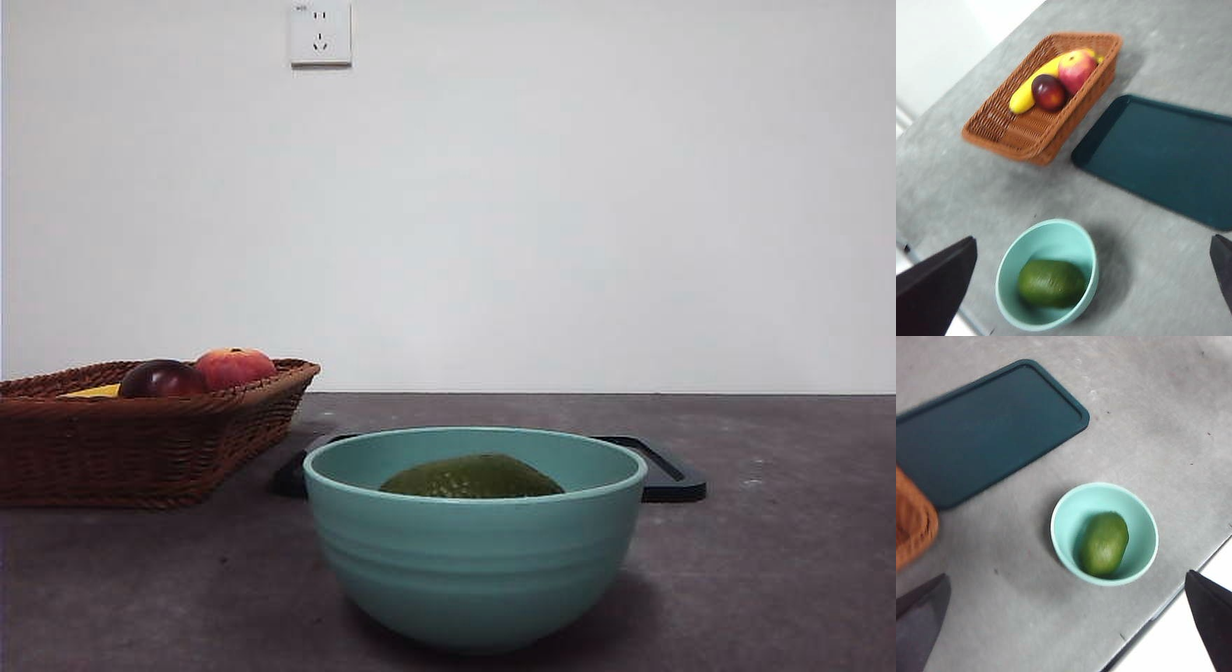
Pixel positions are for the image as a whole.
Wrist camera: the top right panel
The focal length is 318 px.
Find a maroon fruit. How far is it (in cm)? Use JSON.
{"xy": [1049, 90], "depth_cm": 53.9}
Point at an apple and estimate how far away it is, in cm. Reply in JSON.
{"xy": [1076, 69], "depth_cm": 53.0}
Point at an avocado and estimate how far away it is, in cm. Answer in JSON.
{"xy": [1050, 282], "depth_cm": 34.2}
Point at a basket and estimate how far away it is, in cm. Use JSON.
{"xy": [1003, 128], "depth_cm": 59.6}
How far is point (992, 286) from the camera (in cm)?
42.8
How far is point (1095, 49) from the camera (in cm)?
59.6
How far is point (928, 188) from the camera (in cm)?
59.6
